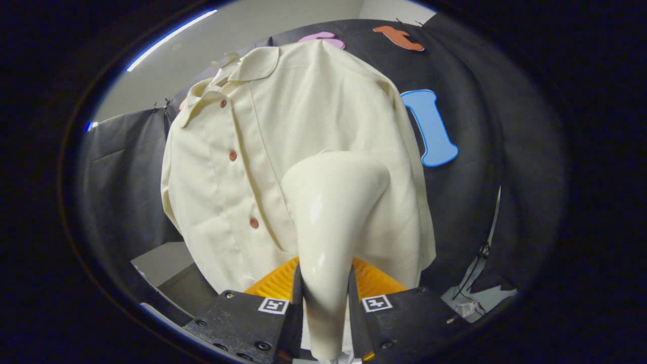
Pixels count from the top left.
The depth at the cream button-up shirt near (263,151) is 165 millimetres.
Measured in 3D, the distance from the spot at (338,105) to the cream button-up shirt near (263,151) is 103 millimetres.
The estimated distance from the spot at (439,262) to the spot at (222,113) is 751 millimetres.
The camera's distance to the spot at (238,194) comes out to 171 millimetres.
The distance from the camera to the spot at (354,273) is 103 millimetres.
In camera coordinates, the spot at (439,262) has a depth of 445 millimetres.
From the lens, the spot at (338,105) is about 165 millimetres away.
